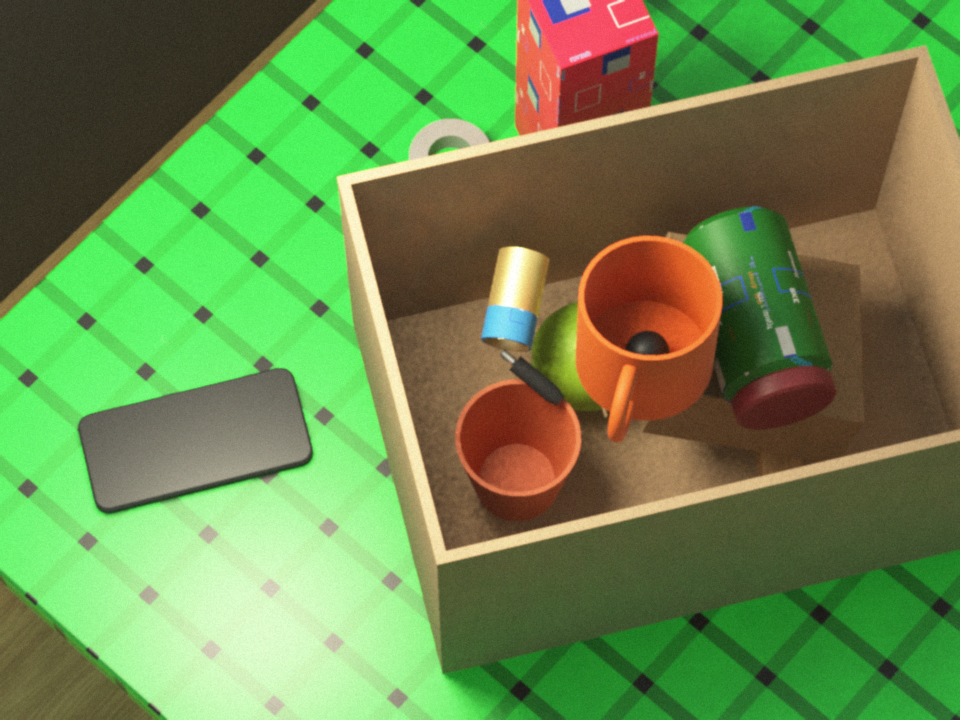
### Compute the depth of point x=593, y=457 in camera coordinates.
Options: 1.91 metres | 6.40 metres | 1.05 metres | 3.50 metres
1.91 metres

### Tell me how far into the scene the cup at x=516, y=448 sits, measured from the camera.
Options: 0.87 metres | 1.91 metres | 4.19 metres | 9.16 metres
1.91 metres

### What distance is there between the phone at x=195, y=440 and the battery at x=515, y=299?
Options: 0.17 metres | 0.25 metres
0.25 metres

### Depth reading at the battery at x=515, y=299?
Options: 1.29 metres | 1.82 metres | 0.92 metres
1.82 metres

### is the box at x=581, y=61 closer than 0.7 metres to the camera
Options: Yes | No
No

